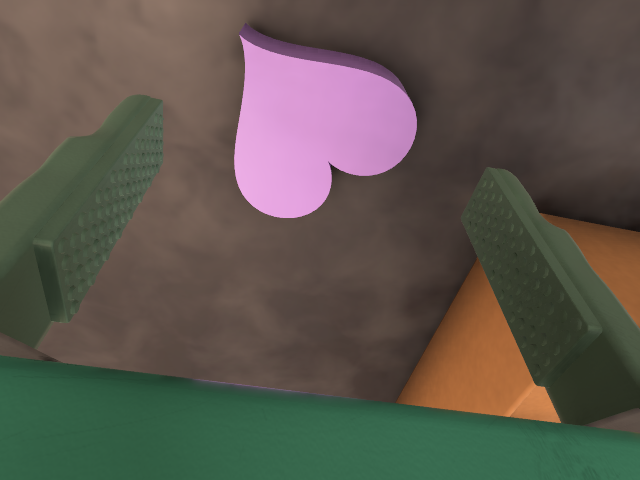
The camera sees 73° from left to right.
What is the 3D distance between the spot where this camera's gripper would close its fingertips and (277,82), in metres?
0.058

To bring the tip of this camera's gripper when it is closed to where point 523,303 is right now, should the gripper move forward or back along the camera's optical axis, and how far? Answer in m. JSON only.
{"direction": "back", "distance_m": 0.031}

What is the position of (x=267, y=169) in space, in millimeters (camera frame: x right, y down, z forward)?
(-25, -33, 205)

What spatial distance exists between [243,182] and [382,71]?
8.1 centimetres

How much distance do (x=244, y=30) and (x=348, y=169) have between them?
7.4 centimetres

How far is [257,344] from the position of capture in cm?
31.4

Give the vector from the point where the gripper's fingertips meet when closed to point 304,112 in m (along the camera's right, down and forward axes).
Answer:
(-0.009, -0.030, 0.044)

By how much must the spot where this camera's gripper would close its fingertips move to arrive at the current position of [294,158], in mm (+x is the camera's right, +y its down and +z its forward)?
(-14, -13, 57)

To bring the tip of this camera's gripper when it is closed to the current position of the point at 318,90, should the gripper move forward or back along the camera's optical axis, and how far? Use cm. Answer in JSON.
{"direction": "forward", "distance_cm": 3.9}

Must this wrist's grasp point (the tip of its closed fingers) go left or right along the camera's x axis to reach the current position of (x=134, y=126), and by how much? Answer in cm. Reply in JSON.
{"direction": "left", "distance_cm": 5.1}

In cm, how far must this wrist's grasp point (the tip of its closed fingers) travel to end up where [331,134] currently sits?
5.5

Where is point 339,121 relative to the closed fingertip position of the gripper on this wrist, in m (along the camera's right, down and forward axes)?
(0.007, -0.027, 0.047)

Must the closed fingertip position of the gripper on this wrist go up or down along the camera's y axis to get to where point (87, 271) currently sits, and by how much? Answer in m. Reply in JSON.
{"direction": "down", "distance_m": 0.032}

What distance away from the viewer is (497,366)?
0.733 feet

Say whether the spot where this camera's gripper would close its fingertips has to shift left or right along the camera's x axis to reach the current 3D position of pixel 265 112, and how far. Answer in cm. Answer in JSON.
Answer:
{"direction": "left", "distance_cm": 2.6}

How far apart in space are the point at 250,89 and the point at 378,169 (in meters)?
0.068

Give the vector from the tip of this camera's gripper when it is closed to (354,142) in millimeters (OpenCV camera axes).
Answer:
(14, -19, 53)

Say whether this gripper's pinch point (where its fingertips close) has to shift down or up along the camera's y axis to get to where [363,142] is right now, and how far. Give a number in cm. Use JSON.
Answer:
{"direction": "up", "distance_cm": 1.9}

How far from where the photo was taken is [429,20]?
18.7 centimetres

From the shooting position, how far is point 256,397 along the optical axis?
0.048m
